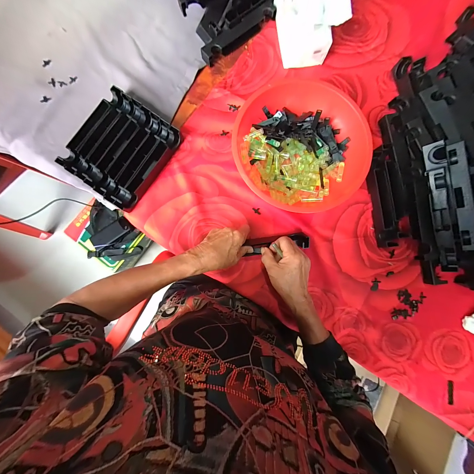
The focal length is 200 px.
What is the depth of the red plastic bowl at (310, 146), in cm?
40.2
